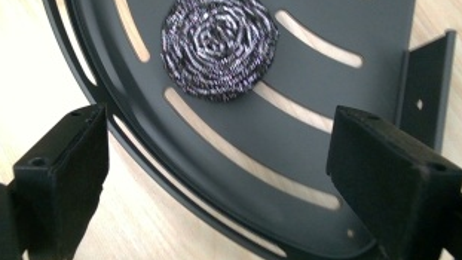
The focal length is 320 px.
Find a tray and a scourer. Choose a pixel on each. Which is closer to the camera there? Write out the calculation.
Tray: pixel (349, 26), depth ≈ 18.7 cm
Scourer: pixel (217, 42), depth ≈ 15.5 cm
Depths: 15.5 < 18.7
Answer: scourer
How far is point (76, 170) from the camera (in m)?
0.07
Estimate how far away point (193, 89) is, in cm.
16.3
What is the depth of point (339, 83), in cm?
18.5
